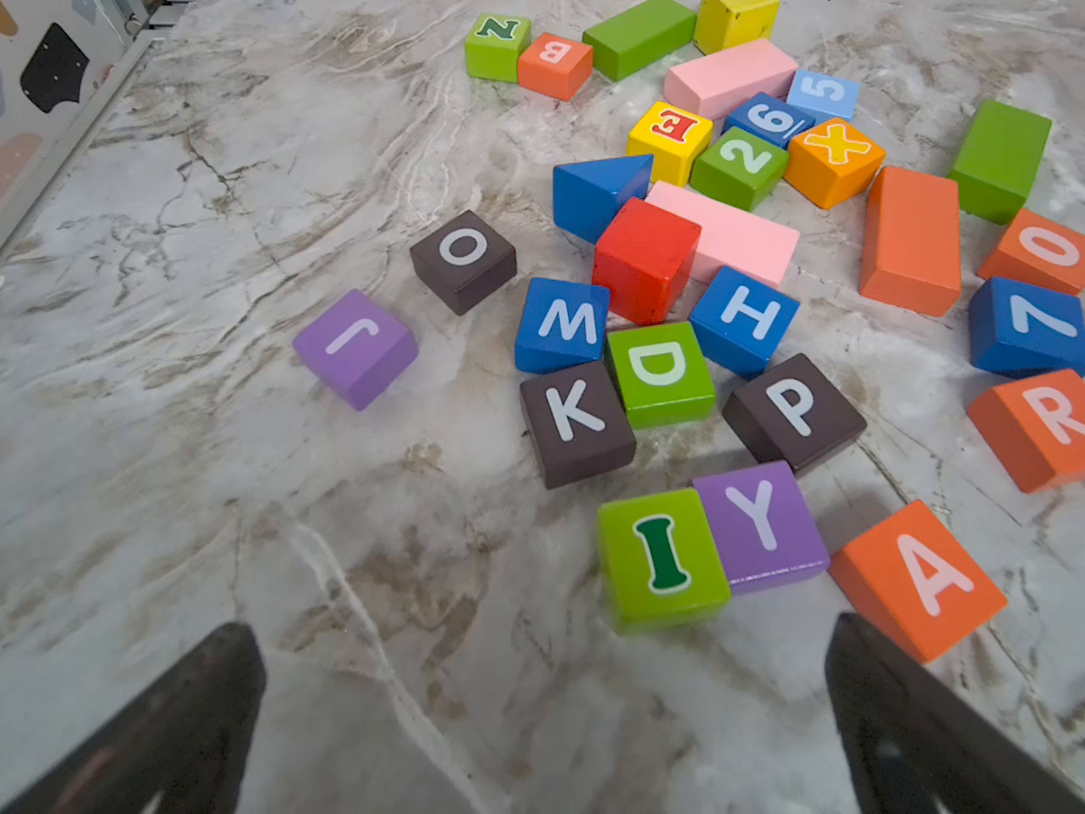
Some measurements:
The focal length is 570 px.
Operator: How wide is the purple block at column 356, row 348 from the gripper's point of view? Use metres.
Robot: 0.033 metres.
Operator: Between the purple block at column 356, row 348 and the cube at column 1059, row 440, how far is it? Use metres.
Robot: 0.218 metres.
